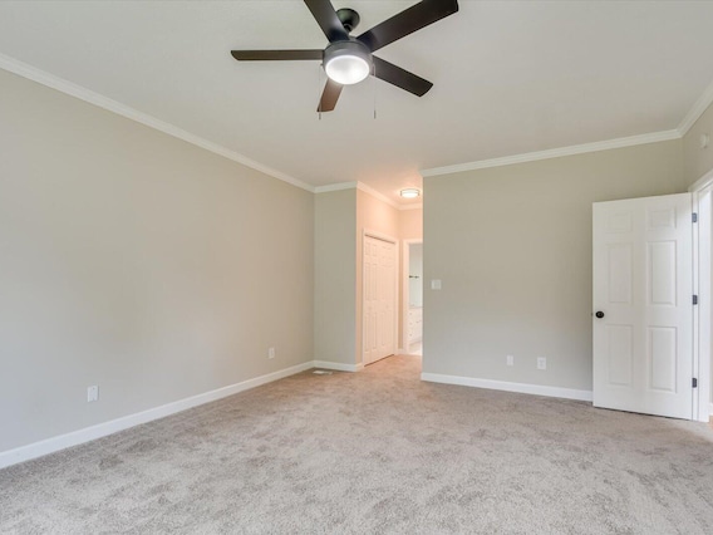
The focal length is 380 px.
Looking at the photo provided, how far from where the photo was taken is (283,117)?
3.35 m

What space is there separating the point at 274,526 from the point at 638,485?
2.05 m

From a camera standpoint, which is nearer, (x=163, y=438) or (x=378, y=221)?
(x=163, y=438)

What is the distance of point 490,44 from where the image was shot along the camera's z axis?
231 cm

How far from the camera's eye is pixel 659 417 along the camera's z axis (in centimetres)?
327

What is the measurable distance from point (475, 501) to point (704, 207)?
10.5ft

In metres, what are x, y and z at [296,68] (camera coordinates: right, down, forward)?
(-0.40, -1.34, 2.61)

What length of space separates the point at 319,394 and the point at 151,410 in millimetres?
1541

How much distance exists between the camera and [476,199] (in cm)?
445

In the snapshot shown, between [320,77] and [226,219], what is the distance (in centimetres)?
201

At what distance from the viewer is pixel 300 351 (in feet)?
17.1

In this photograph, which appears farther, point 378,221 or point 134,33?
point 378,221

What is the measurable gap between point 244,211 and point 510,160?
9.98 ft

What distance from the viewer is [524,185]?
4.17 meters

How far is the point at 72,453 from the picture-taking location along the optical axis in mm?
2723

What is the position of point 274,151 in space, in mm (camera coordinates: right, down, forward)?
(-878, -1247, 4159)

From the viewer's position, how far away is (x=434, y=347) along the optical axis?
15.1ft

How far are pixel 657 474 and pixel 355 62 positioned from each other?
2.98m

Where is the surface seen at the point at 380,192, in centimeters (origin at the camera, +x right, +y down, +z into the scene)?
(37, -111, 571)

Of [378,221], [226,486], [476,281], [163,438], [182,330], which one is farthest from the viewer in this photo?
[378,221]

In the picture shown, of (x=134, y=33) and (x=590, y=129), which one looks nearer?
(x=134, y=33)

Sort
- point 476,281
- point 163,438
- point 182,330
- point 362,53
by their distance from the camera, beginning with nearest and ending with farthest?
1. point 362,53
2. point 163,438
3. point 182,330
4. point 476,281

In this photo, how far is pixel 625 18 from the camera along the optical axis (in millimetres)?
2053
